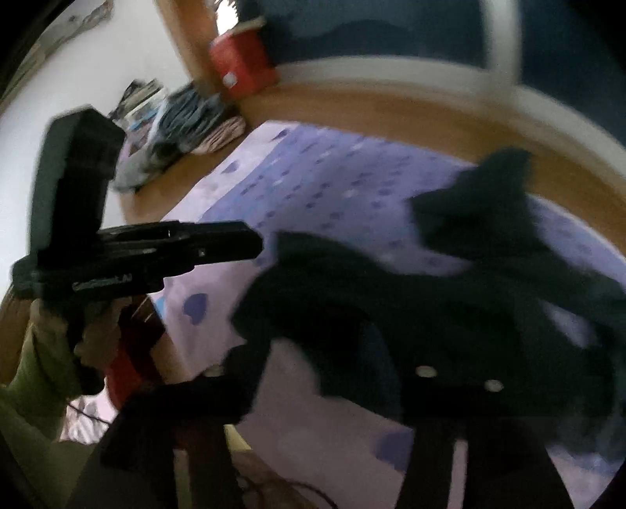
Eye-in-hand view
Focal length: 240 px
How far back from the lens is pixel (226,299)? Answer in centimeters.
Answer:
Pixel (226,299) lies at roughly 25.2 cm from the camera.
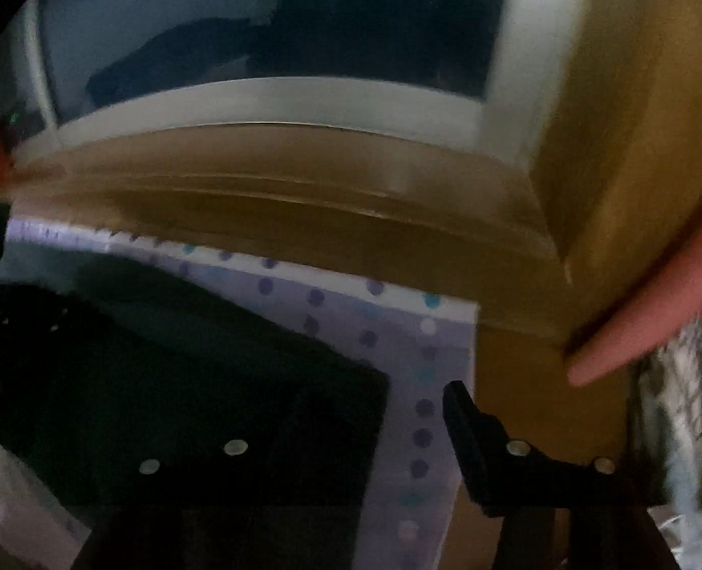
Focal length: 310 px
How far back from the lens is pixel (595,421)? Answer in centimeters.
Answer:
Pixel (595,421) lies at roughly 17.5 cm from the camera.
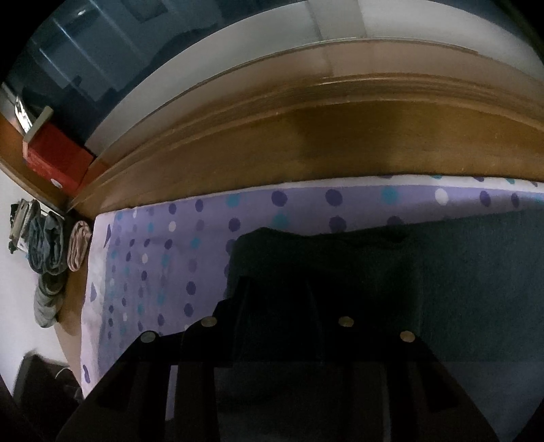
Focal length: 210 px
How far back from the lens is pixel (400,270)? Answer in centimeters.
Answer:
Pixel (400,270) lies at roughly 11.3 cm from the camera.
